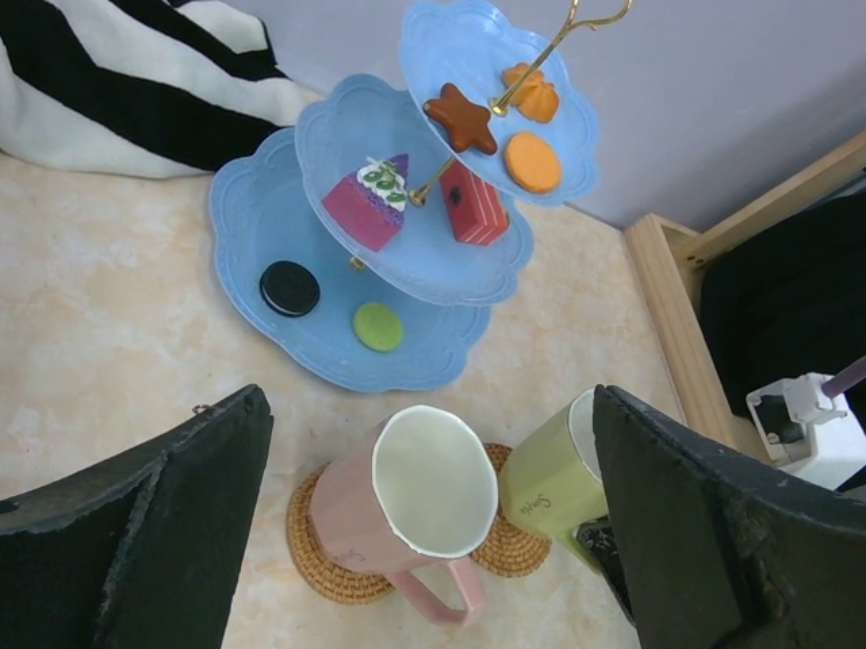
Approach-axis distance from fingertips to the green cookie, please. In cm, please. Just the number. 22.9
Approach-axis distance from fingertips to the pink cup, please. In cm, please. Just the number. 7.9
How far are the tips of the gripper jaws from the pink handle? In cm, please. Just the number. 22.7
